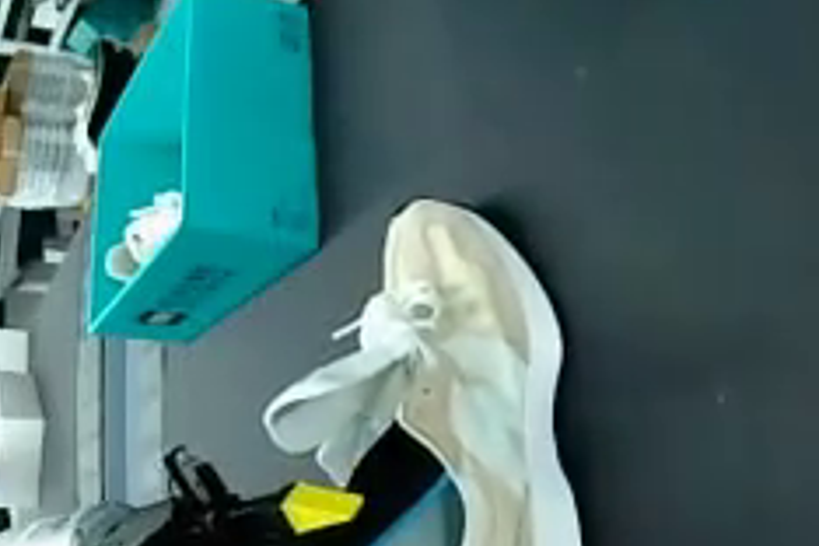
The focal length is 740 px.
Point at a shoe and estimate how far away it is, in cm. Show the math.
Position in the image: (460, 351)
Edge pixels: (275, 438), (550, 410)
Span in the image = sqrt((550 - 275)^2 + (438 - 410)^2) = 276 px
True span: about 16.0 cm
Depth = focal length * true span / span in the image = 740 * 16.0 / 276 = 42.9 cm
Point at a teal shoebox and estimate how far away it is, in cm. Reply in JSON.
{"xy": [211, 131], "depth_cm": 64.4}
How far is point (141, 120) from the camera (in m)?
0.932
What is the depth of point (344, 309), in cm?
64.5
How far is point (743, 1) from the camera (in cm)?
31.4
